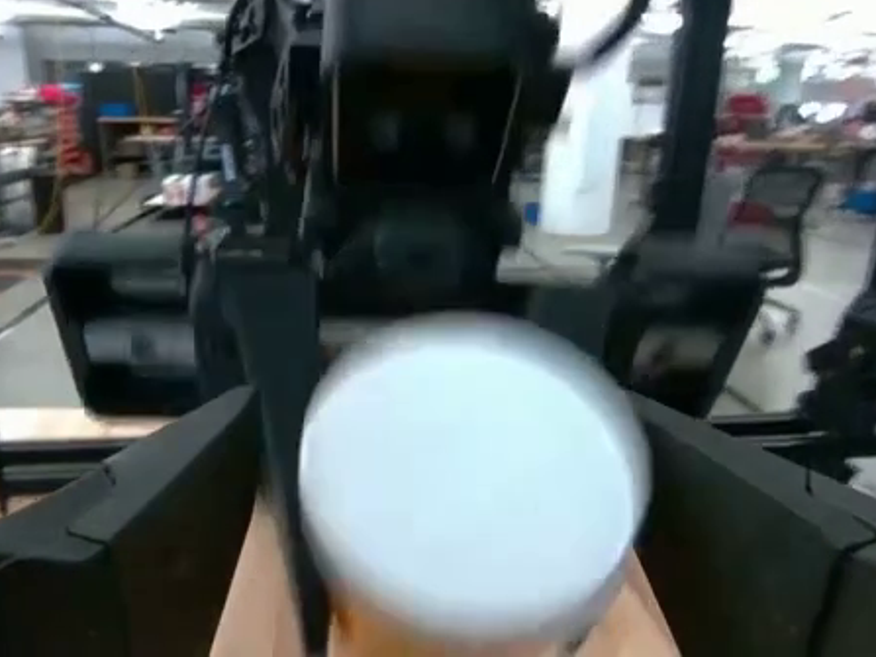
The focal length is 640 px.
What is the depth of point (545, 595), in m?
0.074
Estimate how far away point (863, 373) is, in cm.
66.2
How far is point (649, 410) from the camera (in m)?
0.097
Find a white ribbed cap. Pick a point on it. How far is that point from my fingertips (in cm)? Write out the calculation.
Where the fingertips would meet: pixel (445, 420), depth ≈ 11.0 cm
White ribbed cap: pixel (475, 459), depth ≈ 8.3 cm
Ahead = object depth - fingertip depth = 8.3 - 11.0 = -2.7 cm
Right of the fingertips ≈ 0.1 cm
Down from the fingertips ≈ 0.1 cm
Total distance = √(ahead² + right² + down²) = √((-2.7)² + 0.1² + 0.1²) = 2.7 cm
